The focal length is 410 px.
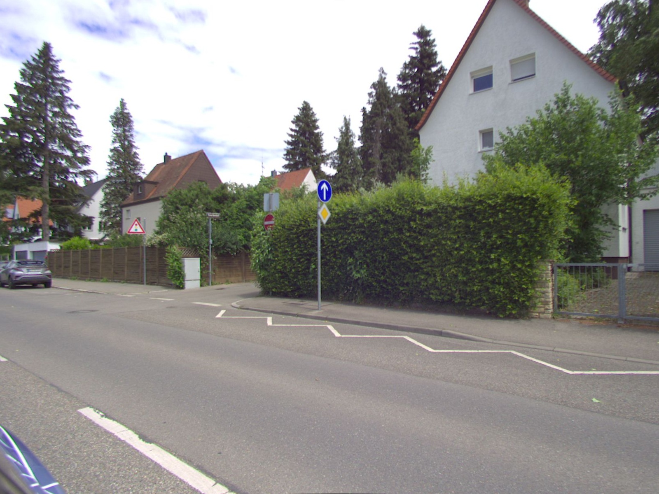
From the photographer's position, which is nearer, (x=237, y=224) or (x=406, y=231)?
(x=406, y=231)

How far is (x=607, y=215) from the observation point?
1377 centimetres

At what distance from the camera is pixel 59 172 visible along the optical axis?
47626 millimetres

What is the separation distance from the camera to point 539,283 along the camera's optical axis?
8620 mm

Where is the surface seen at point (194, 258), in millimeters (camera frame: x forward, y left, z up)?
(19807, 6418, -523)

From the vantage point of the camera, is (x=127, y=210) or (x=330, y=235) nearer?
(x=330, y=235)

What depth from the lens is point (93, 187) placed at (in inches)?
2356

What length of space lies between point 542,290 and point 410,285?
3.03 metres

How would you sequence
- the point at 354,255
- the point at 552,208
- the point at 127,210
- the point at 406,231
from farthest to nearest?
1. the point at 127,210
2. the point at 354,255
3. the point at 406,231
4. the point at 552,208

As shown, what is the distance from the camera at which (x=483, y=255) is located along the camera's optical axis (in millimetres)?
9250

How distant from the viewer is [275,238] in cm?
1372

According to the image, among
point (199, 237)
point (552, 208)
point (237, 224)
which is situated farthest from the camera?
point (237, 224)

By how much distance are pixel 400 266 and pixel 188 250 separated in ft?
39.9

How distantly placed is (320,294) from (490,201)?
19.2ft

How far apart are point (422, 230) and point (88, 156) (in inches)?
2051

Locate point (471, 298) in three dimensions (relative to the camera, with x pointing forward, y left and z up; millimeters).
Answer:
(9522, -3329, -1179)

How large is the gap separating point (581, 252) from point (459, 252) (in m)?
5.11

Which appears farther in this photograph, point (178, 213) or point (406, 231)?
point (178, 213)

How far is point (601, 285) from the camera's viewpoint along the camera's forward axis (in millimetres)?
12224

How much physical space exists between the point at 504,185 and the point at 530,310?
276cm

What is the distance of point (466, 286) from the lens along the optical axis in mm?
9591

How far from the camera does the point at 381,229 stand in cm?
1069

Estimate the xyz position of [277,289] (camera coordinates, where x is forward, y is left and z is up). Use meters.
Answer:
(13.50, 1.70, -1.35)
